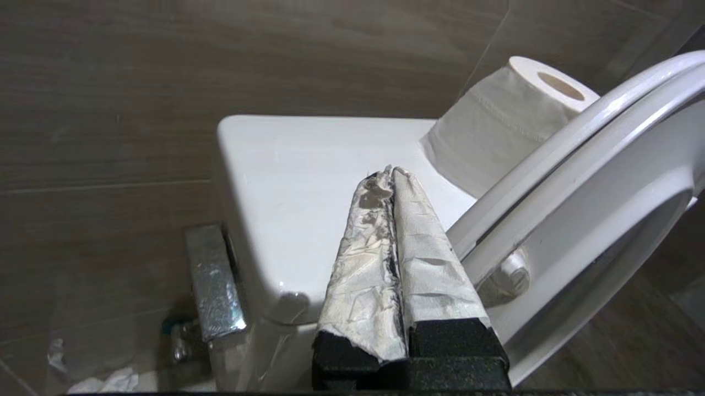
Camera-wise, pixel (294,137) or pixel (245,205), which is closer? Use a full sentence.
Looking at pixel (294,137) and pixel (245,205), the camera sits closer to pixel (245,205).
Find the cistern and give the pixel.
(309,181)
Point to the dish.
I don't see any dish in this image.
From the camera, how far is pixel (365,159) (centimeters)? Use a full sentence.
The depth of pixel (365,159) is 30.1 cm.
